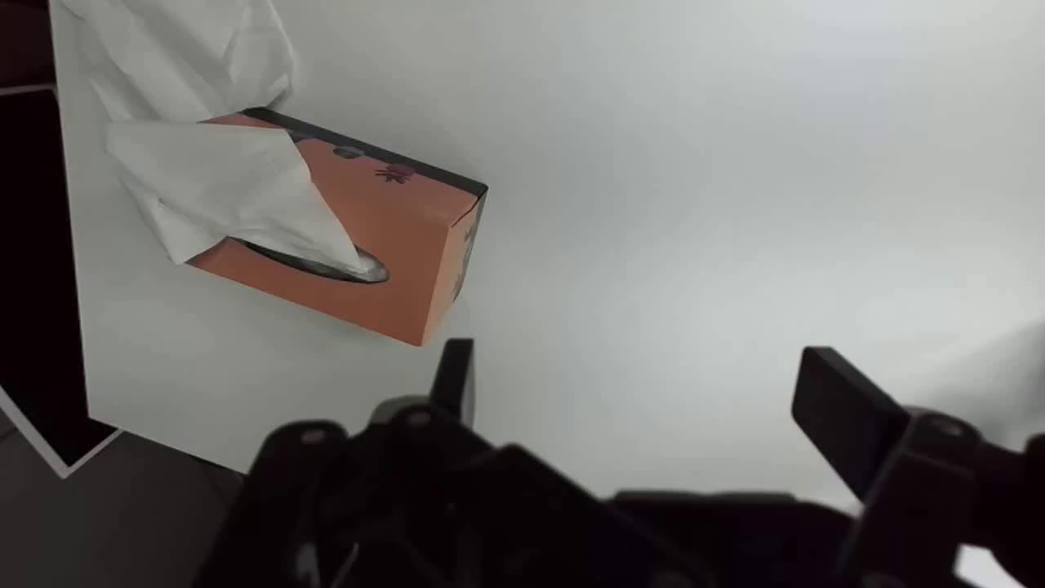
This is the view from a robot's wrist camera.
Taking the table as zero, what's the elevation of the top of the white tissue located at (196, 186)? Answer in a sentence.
The top of the white tissue located at (196, 186) is 176mm above the table.
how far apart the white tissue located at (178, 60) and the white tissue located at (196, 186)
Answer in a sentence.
Between the white tissue located at (178, 60) and the white tissue located at (196, 186), the distance is 212mm.
